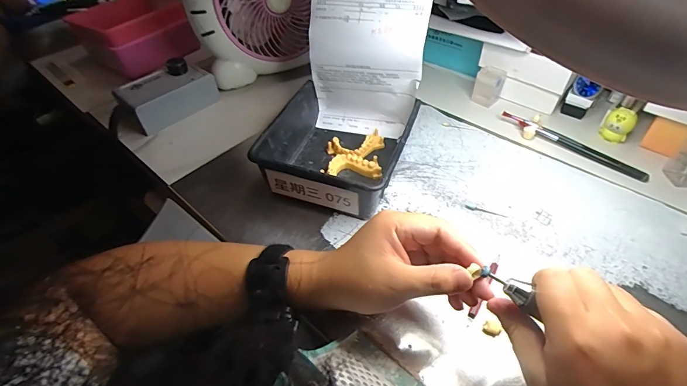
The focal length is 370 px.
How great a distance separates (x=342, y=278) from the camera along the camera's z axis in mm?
290

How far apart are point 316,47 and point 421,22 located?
14.0 cm

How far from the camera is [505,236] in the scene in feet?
1.333

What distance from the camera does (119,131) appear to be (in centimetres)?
52.2

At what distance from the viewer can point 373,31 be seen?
17.49 inches

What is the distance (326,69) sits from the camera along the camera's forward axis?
49.8 cm

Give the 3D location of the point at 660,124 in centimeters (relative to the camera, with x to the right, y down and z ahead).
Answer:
(41.4, -9.0, 48.0)

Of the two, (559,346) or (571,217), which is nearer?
(559,346)

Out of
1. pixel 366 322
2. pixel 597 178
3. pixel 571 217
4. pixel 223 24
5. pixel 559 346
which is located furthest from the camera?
pixel 223 24

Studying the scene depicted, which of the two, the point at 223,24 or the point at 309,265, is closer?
the point at 309,265

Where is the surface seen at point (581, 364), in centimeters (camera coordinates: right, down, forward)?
(13.2, 9.5, 20.3)

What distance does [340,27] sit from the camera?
463mm

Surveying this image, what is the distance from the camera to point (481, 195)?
1.475 ft

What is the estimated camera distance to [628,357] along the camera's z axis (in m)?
0.198

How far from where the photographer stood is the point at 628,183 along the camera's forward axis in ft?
1.516

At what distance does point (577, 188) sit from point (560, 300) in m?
0.293

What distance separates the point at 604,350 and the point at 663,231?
0.292 metres

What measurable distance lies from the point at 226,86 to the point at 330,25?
0.238 metres

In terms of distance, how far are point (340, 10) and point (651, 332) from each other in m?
0.437

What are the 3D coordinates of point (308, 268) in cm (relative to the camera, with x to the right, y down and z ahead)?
(-2.9, 6.3, 30.5)

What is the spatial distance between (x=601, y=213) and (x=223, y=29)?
1.893 ft

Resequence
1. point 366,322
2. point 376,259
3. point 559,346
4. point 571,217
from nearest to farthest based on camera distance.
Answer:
1. point 559,346
2. point 376,259
3. point 366,322
4. point 571,217

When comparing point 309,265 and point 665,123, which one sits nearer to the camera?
point 309,265
